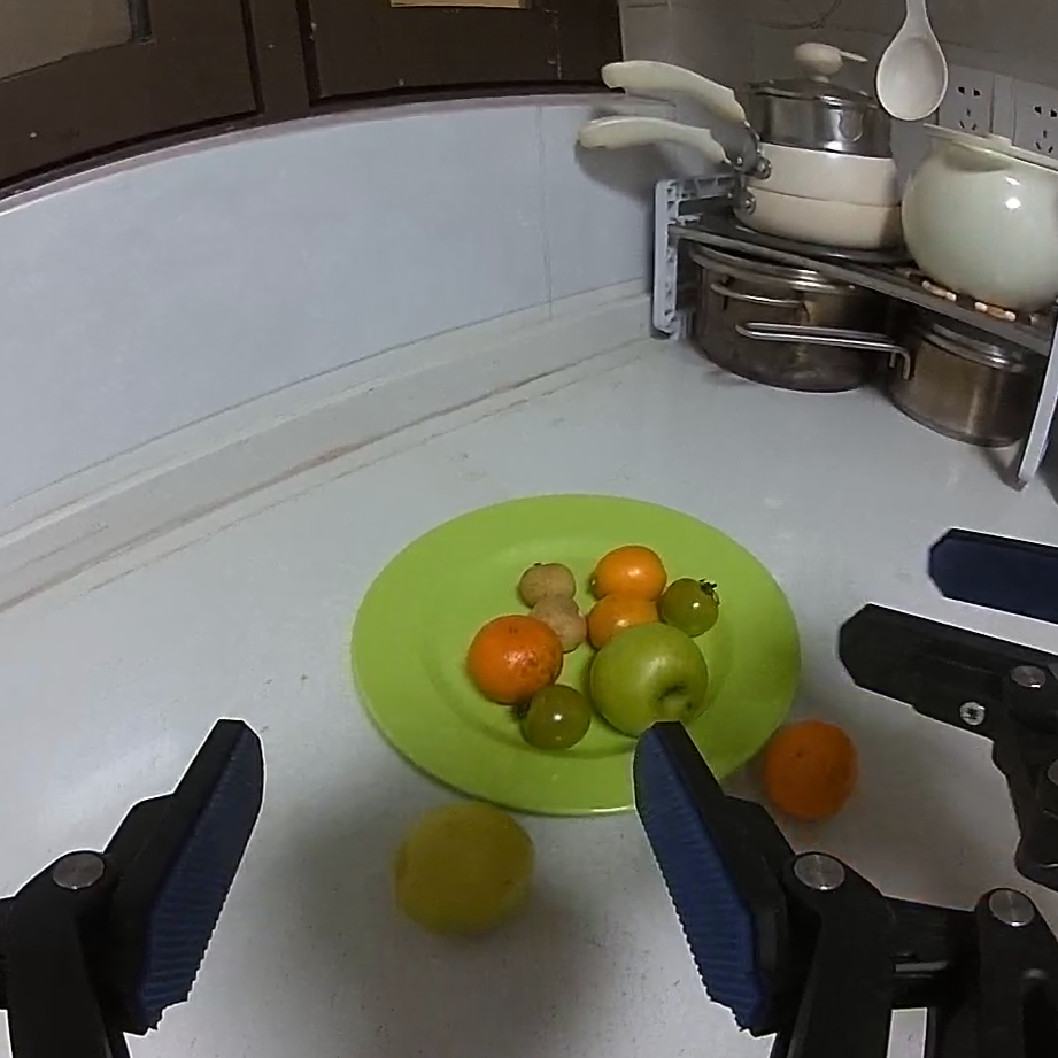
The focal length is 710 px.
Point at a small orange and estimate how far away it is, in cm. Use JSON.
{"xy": [516, 655], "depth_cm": 30.2}
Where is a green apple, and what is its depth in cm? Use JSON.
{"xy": [650, 676], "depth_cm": 27.4}
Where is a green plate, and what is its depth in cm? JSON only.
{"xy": [453, 577], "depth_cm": 38.7}
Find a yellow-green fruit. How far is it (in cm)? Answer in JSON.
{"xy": [465, 857], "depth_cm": 21.9}
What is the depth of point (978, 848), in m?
0.222
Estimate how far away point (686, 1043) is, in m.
0.190
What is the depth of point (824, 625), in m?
0.344
